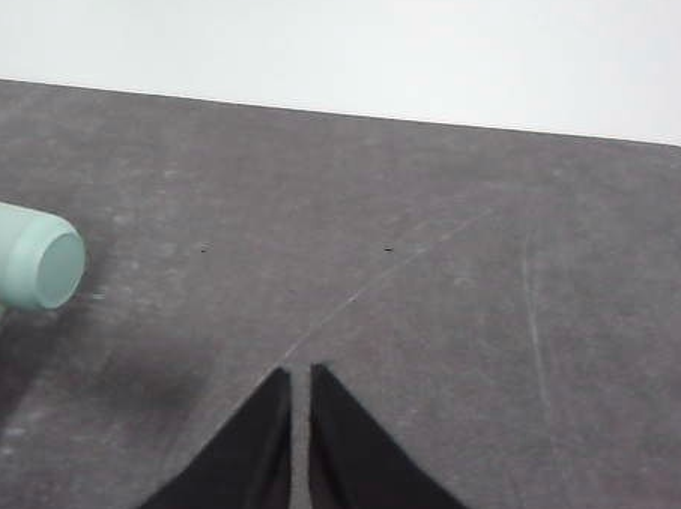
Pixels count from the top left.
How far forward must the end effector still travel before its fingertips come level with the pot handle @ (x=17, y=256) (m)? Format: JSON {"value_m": 0.081}
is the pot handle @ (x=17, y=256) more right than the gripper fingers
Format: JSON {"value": false}
